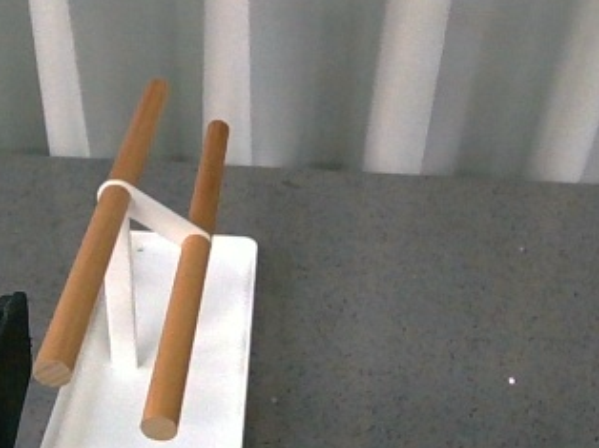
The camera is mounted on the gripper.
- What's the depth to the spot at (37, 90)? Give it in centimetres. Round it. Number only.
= 66
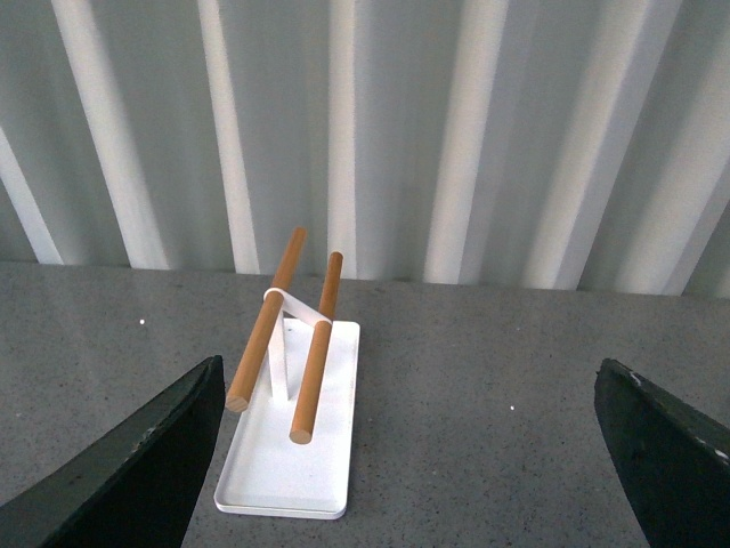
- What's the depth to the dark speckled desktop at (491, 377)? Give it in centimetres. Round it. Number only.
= 51
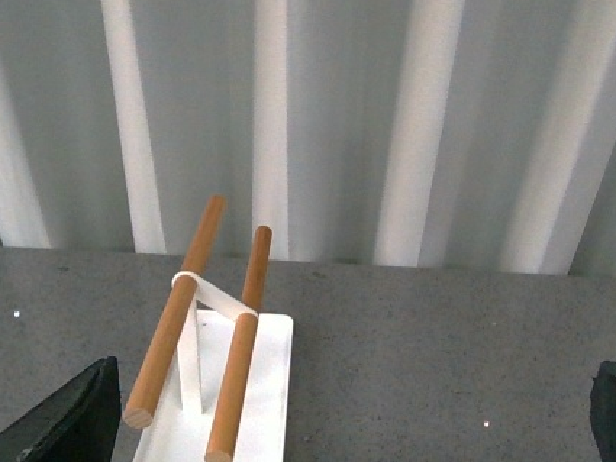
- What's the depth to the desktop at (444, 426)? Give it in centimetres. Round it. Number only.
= 47
